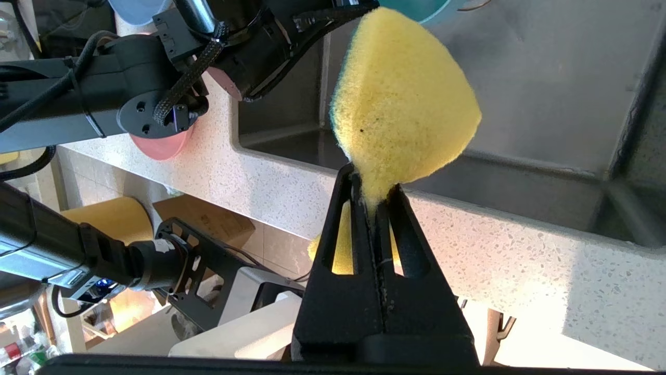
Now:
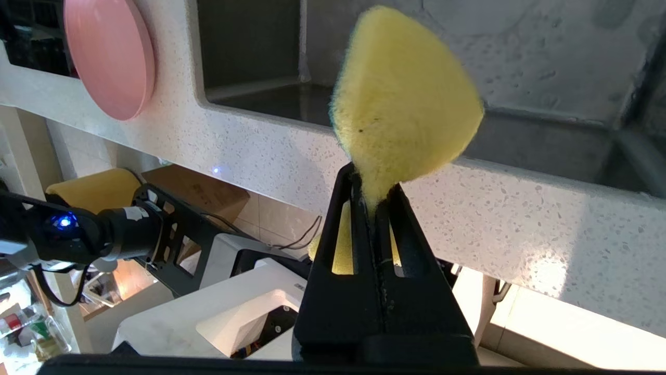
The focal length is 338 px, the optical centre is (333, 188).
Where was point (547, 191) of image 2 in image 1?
[548, 238]
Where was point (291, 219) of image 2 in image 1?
[295, 251]
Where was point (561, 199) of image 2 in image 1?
[560, 245]
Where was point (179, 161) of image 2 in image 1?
[207, 198]
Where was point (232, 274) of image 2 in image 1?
[253, 306]
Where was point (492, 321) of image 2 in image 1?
[496, 359]
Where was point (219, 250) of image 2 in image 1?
[241, 282]
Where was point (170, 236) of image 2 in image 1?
[193, 268]
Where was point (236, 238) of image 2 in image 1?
[258, 271]
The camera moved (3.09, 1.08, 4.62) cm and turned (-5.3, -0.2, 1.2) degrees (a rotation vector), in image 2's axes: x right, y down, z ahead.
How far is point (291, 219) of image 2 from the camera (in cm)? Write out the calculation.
In image 1: (295, 251)
Lens distortion: small
Without the rotation = (295, 251) rotated by (5.3, 0.2, -1.2) degrees = (298, 220)
Disparity in x = 298 - 291 = 7 px, too small to triangulate
Estimated depth ~ 168.4 cm
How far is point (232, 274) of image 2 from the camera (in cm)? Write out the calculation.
In image 1: (253, 306)
Lens distortion: small
Without the rotation = (253, 306) rotated by (5.3, 0.2, -1.2) degrees = (259, 273)
Disparity in x = 259 - 232 = 27 px
Pixels from centre = 259 - 333 = -74 px
Depth = (focal length * move right - pixels from centre * move ahead) / disparity = (338 * 3.09 - (-74) * 4.62) / 27 = (1044.42 - (-341.88)) / 27 = 1386.3 / 27 = 51.3 cm
